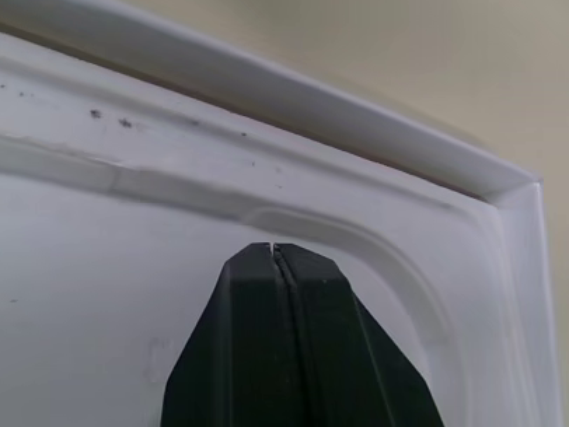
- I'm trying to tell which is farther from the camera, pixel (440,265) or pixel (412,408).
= pixel (440,265)
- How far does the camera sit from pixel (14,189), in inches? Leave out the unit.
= 3.2
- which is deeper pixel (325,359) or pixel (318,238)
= pixel (318,238)
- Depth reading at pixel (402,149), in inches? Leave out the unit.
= 5.4
